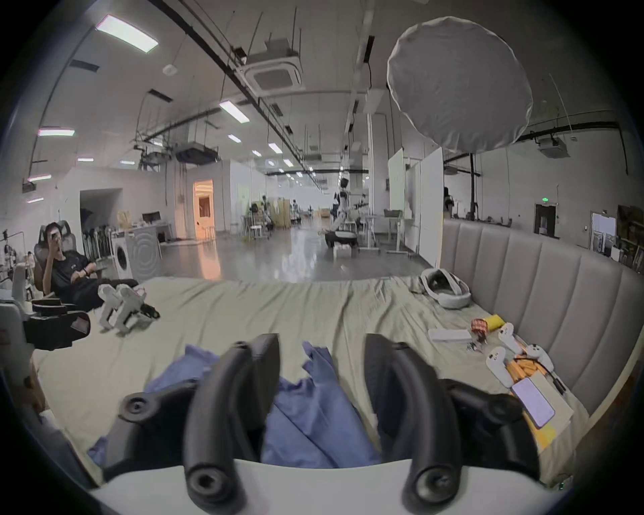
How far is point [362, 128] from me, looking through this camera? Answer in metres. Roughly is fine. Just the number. 5.68
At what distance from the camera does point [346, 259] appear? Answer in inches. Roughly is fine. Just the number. 136
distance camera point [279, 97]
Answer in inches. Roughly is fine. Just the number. 184
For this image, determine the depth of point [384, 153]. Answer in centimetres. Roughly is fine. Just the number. 515
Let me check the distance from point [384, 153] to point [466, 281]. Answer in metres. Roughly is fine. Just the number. 5.69
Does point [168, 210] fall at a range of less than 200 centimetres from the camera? no
